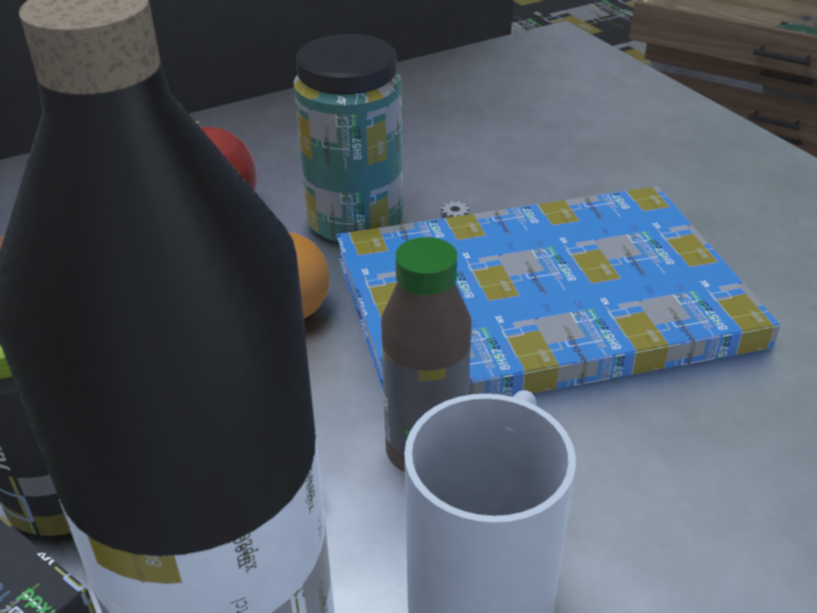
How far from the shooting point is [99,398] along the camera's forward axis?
24.4 cm

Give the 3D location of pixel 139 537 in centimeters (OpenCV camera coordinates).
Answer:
(-8.1, 7.0, 28.0)

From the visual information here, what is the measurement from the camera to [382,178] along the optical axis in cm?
65.3

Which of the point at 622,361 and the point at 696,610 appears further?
the point at 622,361

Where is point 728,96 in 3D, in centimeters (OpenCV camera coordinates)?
(72.4, -47.4, 209.9)

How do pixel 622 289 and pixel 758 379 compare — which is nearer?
pixel 758 379

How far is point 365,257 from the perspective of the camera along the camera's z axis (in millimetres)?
639

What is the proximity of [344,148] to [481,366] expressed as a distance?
0.605 ft

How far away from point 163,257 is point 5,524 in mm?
226

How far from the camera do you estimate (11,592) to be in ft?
1.23

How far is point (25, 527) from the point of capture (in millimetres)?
474

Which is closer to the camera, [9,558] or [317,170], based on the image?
[9,558]

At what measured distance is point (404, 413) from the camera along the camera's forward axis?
0.48 metres

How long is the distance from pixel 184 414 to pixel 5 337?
51 millimetres

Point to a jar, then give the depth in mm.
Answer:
(349, 133), 622 mm

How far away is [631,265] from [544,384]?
0.12 meters

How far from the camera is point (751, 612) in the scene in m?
0.44

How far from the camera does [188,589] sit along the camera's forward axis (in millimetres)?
297

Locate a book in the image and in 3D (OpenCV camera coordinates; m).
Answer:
[573,290], at (0.108, -0.010, 0.607)
